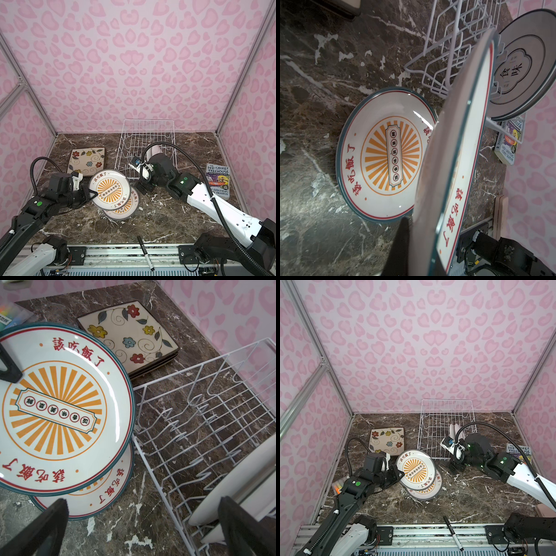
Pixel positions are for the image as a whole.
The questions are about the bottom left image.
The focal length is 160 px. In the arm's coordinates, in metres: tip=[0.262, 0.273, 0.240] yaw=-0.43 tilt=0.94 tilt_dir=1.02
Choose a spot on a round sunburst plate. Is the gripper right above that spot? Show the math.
Round sunburst plate: pixel (41, 408)
Where the gripper would land: (120, 501)
Offset right in the image ≈ -0.116 m
Offset up in the image ≈ 0.104 m
Image right, in the arm's axes = (cos(yaw), sin(yaw)) = (cos(-0.43), sin(-0.43)) = (0.909, -0.417)
Image up, in the arm's axes = (-sin(yaw), cos(yaw)) = (0.417, 0.909)
Move = offset right × image right + offset up × image up = -0.116 × (0.909, -0.417) + 0.104 × (0.417, 0.909) = (-0.062, 0.143) m
Goal = tip + move = (0.262, 0.273) + (-0.062, 0.143) = (0.200, 0.416) m
Length of the move = √((-0.062)² + 0.143²) = 0.156 m
Lined up (within 0.02 m)? 0.156 ≥ 0.02, so no
